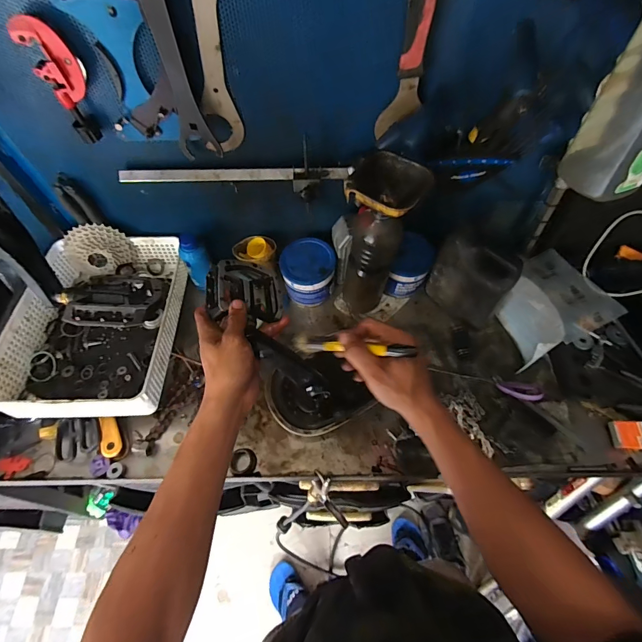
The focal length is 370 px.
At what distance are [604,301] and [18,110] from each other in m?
0.946

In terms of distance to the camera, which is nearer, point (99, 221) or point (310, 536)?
point (99, 221)

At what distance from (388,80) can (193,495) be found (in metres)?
0.531

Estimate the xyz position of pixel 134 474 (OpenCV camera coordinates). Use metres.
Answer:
(-0.302, 0.245, 0.625)

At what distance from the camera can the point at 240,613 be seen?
4.141ft

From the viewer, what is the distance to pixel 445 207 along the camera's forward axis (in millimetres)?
655

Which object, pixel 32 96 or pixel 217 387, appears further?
pixel 32 96

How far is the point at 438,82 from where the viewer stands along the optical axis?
0.451m

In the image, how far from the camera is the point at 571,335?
0.633 meters

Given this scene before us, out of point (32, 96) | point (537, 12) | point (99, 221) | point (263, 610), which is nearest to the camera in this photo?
point (537, 12)

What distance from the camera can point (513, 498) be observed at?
0.388m

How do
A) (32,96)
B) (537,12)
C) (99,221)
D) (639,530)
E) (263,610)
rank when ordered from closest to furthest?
1. (537,12)
2. (32,96)
3. (99,221)
4. (639,530)
5. (263,610)

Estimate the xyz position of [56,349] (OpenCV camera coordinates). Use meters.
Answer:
(-0.458, 0.045, 0.645)

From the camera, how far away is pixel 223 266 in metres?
0.500

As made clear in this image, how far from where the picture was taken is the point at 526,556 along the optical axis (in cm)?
36.6

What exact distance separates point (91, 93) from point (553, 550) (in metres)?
0.742

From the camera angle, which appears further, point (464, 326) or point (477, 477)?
point (464, 326)

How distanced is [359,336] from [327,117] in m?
0.329

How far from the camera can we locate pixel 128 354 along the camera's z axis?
0.652m

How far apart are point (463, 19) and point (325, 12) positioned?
160 mm

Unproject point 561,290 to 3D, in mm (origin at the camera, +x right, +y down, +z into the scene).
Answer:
(405, -55, 625)

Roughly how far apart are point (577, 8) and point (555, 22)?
25 mm

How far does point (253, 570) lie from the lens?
1.311 meters
